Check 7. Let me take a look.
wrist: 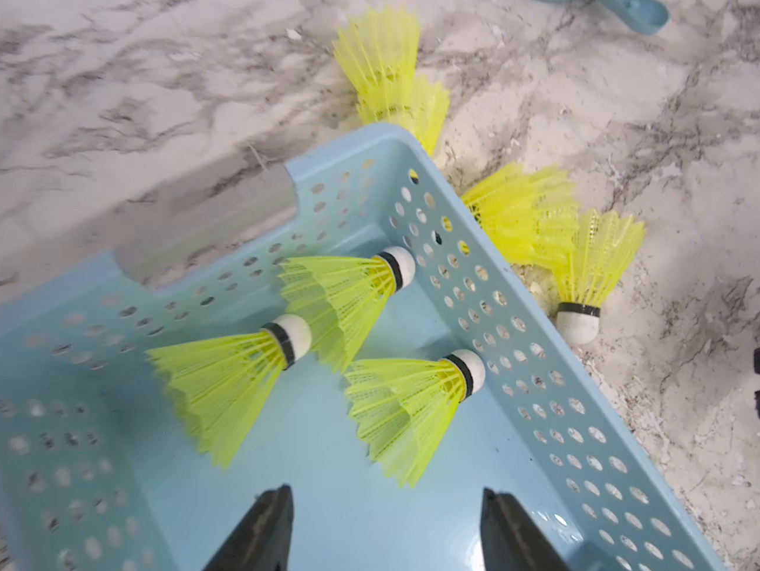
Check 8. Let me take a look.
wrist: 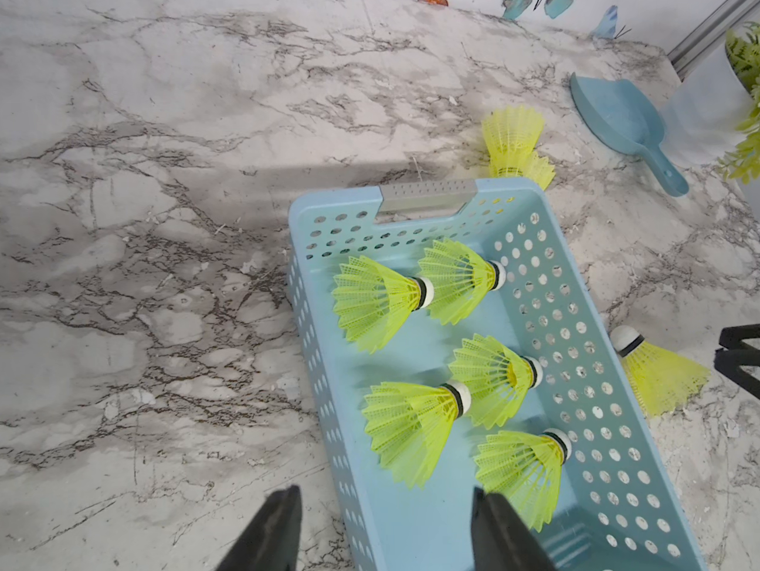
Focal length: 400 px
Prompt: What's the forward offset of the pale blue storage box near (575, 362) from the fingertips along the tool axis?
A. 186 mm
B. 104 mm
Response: A.

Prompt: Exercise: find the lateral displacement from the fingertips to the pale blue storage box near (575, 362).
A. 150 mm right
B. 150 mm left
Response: A.

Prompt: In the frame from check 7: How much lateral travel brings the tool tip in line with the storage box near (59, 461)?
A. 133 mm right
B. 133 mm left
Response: B.

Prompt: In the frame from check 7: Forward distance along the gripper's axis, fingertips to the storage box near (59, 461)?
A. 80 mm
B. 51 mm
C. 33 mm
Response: B.

